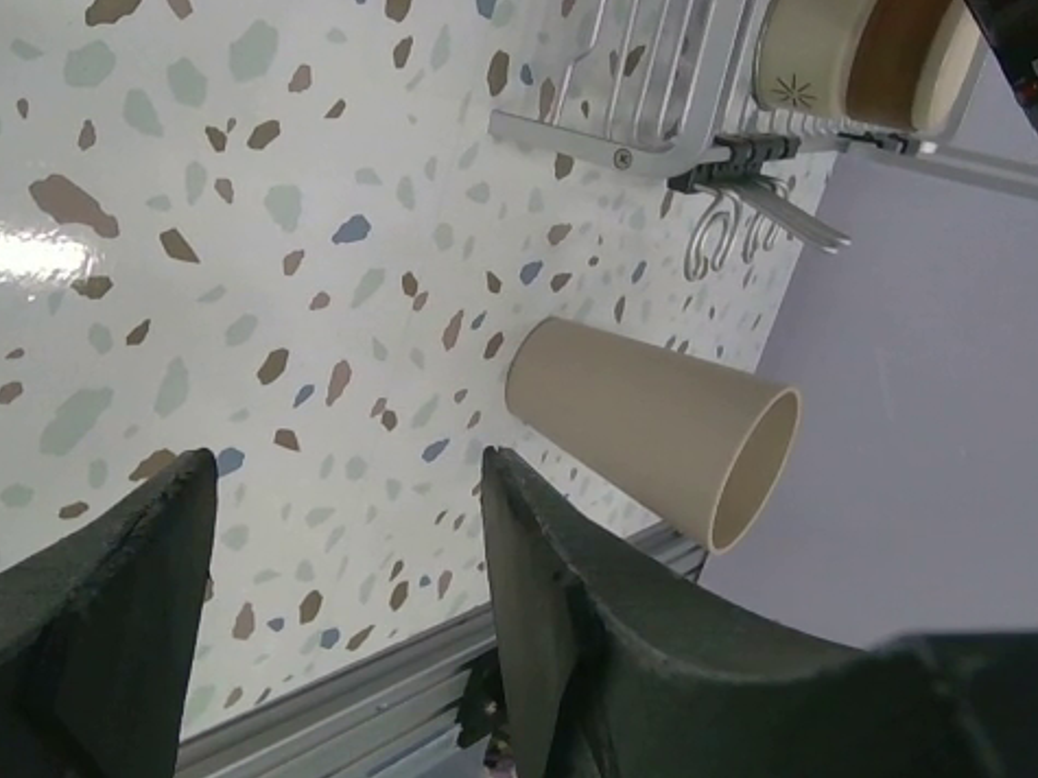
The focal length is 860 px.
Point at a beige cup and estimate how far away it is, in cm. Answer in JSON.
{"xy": [693, 435], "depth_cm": 38.1}
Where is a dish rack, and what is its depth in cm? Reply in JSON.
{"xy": [658, 75], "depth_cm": 45.9}
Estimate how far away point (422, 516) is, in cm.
44.9
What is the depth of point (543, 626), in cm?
9.1
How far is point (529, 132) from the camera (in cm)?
36.4
